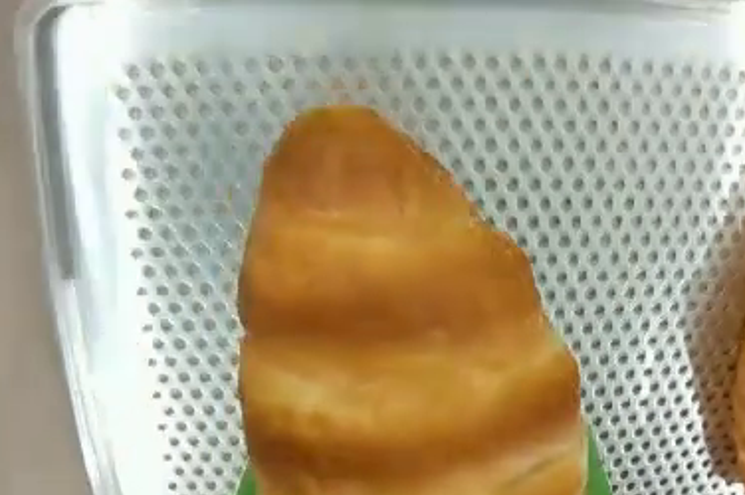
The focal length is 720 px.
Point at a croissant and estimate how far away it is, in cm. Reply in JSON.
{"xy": [411, 385], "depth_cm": 9.2}
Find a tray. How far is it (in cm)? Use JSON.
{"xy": [635, 127], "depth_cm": 24.8}
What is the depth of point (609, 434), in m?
0.286
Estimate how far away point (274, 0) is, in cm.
21.8
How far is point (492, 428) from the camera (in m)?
0.094
